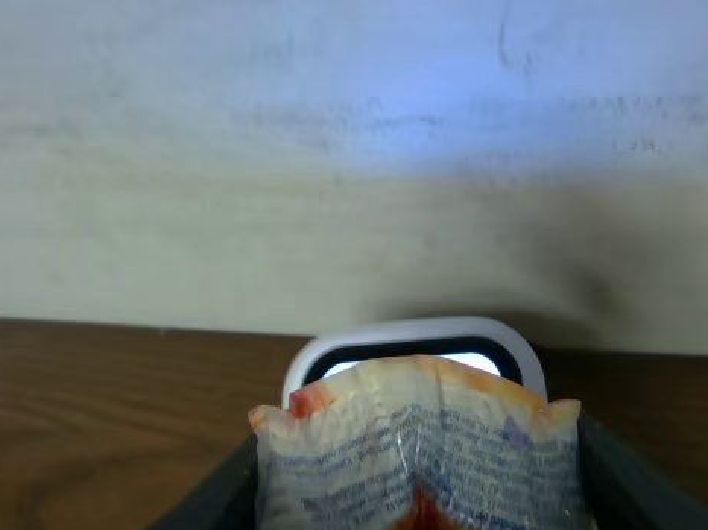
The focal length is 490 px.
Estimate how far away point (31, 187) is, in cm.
20.7
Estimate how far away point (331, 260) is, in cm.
21.9
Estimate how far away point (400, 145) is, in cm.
16.8
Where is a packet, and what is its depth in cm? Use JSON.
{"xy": [418, 454], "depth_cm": 7.4}
